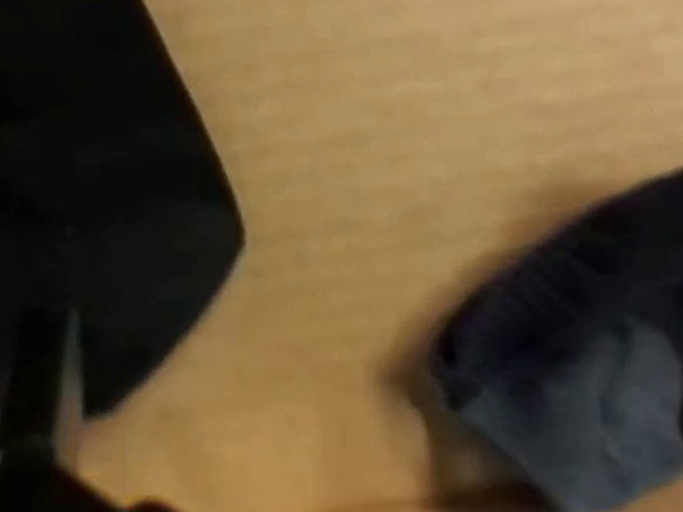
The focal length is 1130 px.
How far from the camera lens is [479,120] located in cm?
25.4

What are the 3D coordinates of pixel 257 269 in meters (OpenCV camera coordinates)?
(-0.019, 0.003, 0.254)

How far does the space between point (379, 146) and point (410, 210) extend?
17 mm

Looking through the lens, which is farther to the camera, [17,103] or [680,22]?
[680,22]

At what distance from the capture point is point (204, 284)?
0.811ft

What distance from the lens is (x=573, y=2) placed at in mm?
251

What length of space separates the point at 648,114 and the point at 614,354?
0.05m

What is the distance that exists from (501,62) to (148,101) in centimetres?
7.8

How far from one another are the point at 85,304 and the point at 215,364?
3.5 centimetres

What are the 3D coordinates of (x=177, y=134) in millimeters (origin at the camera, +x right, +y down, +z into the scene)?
(-35, -26, 236)

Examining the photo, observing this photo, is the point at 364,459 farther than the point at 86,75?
Yes

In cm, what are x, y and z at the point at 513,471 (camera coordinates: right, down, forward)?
(4.0, 5.1, 27.7)

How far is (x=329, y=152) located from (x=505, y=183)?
4.0 cm

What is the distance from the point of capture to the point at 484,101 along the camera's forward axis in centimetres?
25.3

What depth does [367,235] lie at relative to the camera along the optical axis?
10.10 inches

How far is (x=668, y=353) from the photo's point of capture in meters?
0.26

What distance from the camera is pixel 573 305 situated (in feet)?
0.85

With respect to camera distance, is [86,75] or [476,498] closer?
[86,75]

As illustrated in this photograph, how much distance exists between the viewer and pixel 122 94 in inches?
8.99

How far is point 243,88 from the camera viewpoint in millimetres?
242
